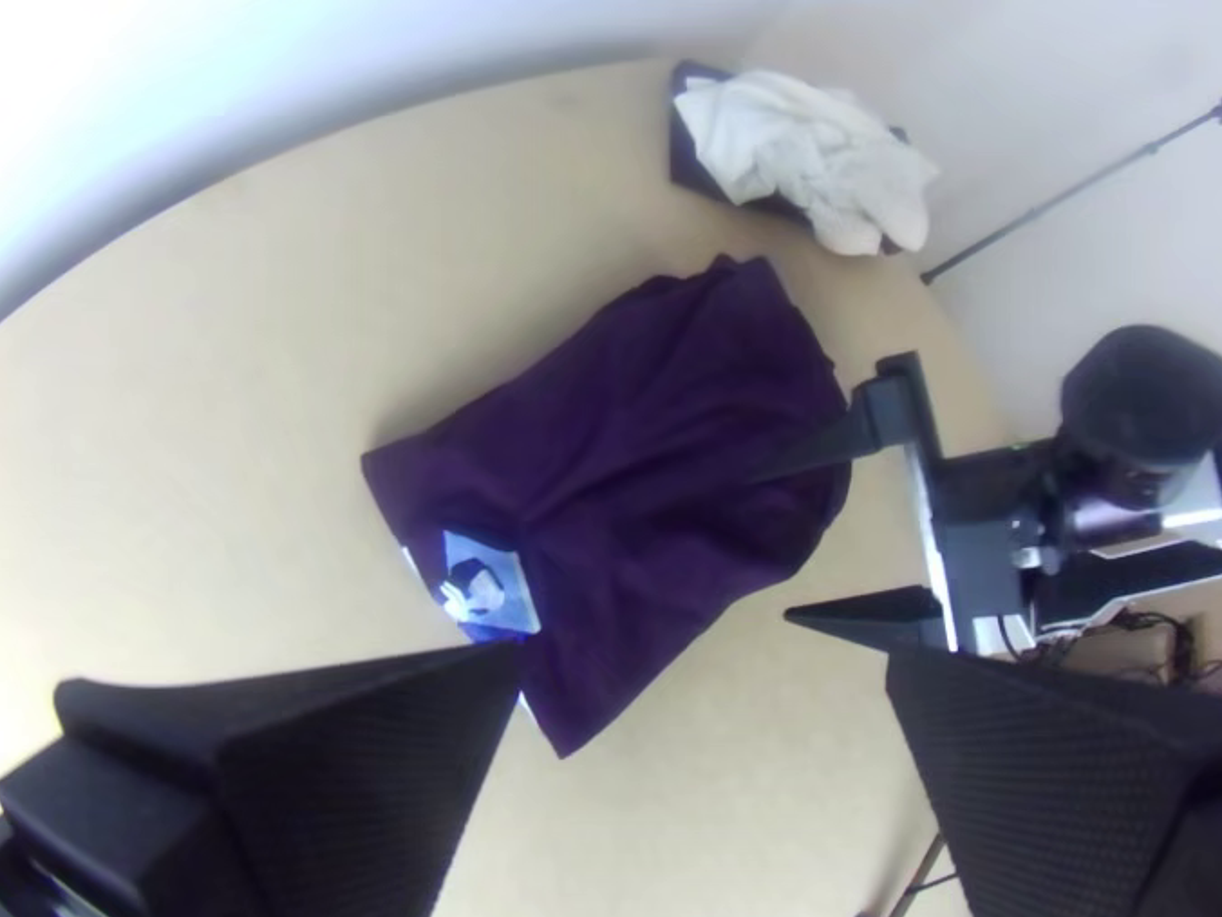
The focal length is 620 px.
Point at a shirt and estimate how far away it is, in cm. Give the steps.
Location: (639, 453)
Edge pixels: (551, 351), (720, 614)
Size in the image = sqrt((720 - 551)**2 + (614 - 351)**2) = 313 px
Actual size ~ 17.9 cm
Depth = focal length * actual size / size in the image = 620 * 17.9 / 313 = 35.5 cm
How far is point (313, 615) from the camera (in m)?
0.280
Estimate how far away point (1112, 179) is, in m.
0.901
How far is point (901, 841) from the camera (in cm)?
45.3
